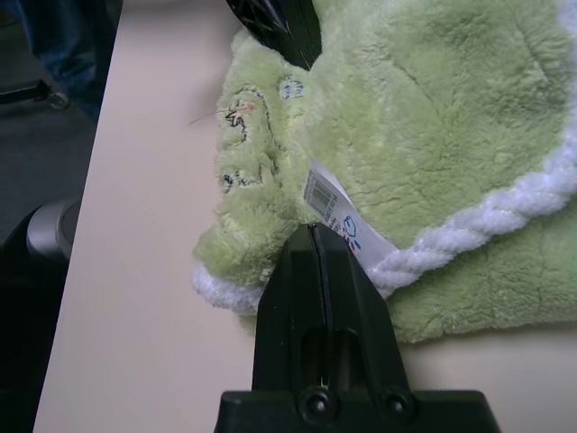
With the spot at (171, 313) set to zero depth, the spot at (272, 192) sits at -0.027 m.
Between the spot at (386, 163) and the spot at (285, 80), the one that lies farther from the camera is the spot at (285, 80).
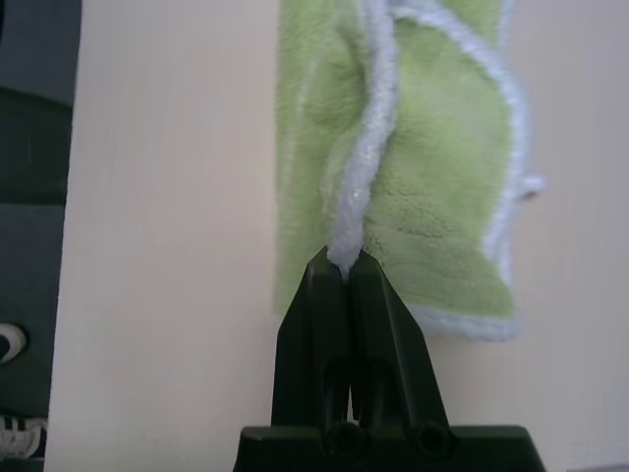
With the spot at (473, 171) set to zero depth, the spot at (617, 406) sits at 0.052 m.
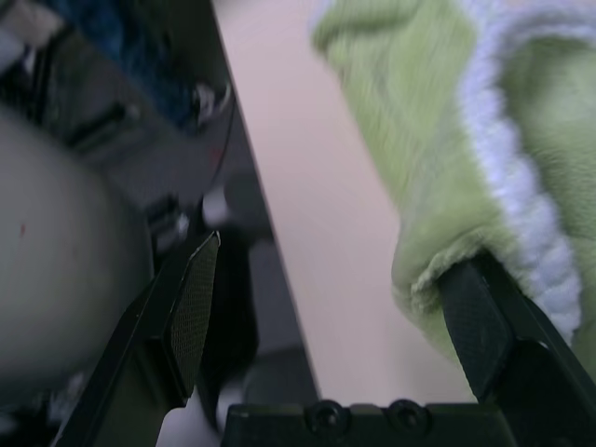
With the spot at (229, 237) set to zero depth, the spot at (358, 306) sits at -0.226 m.
